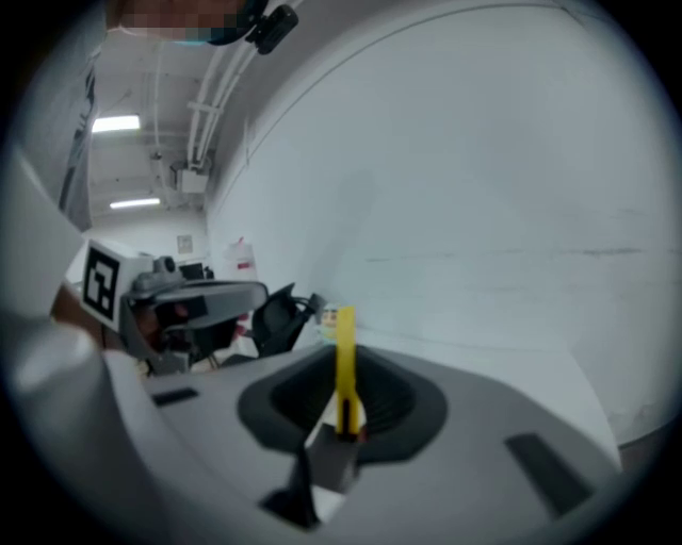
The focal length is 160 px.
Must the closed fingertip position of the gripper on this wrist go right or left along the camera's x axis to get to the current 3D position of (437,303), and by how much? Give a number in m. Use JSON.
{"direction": "right", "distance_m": 0.328}

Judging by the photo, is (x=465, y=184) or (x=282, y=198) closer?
(x=465, y=184)

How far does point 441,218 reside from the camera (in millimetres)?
438

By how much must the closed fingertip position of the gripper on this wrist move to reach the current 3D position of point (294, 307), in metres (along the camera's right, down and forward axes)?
(-0.199, 0.121, 0.558)

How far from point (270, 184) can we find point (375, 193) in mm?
855

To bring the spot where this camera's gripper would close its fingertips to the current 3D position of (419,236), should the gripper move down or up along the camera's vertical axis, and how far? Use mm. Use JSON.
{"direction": "up", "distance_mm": 152}

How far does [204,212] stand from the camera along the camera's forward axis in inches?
155.12

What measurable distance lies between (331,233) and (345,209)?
13.3cm

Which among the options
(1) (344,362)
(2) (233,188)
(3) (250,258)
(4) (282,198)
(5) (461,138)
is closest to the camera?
(1) (344,362)

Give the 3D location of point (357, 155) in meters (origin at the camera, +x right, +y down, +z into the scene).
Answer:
(0.061, -0.452, 0.574)

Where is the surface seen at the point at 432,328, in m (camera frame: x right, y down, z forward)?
(0.328, 0.226, 0.521)

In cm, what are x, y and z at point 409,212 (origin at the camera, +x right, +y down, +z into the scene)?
(22.5, -18.3, 50.0)

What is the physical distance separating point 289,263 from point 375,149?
0.799 meters

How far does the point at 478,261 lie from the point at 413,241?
0.700 ft

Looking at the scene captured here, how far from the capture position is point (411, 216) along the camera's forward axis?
0.497 m

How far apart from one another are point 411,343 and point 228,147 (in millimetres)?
3051

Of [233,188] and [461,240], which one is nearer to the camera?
[461,240]

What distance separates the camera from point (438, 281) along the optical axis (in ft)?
1.565

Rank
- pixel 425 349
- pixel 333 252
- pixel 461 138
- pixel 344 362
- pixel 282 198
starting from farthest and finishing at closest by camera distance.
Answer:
1. pixel 282 198
2. pixel 333 252
3. pixel 425 349
4. pixel 461 138
5. pixel 344 362

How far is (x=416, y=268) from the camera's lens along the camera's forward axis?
52.1cm

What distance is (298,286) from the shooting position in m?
0.988

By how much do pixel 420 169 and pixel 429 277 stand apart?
0.356 metres

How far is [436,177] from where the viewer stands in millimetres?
420

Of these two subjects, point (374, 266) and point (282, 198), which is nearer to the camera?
point (374, 266)

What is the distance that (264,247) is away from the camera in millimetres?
1214

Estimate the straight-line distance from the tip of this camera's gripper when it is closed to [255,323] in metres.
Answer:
0.489

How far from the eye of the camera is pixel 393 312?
608 mm
